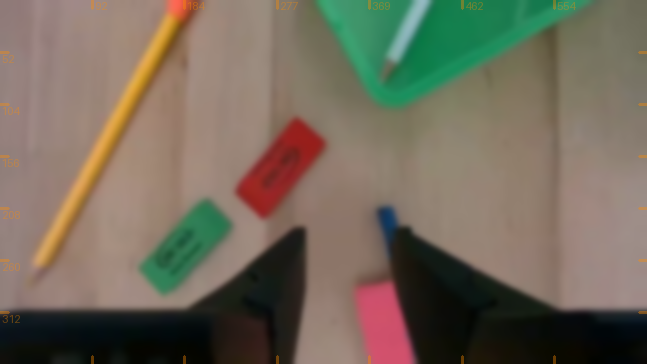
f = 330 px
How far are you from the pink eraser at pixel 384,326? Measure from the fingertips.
2.7in

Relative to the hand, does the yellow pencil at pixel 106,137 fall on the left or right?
left

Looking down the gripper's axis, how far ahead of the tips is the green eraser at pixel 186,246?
1.8in

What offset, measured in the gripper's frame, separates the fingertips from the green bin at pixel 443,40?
right by 1.9in / up by 2.6in / forward by 3.0in

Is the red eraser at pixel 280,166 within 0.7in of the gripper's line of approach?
no

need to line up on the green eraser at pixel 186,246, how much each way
left by 3.1in / down by 1.2in

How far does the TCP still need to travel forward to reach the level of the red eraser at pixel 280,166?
2.2in

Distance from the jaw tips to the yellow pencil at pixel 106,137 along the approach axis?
2.8in

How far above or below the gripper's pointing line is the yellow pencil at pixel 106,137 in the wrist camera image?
up by 0.8in

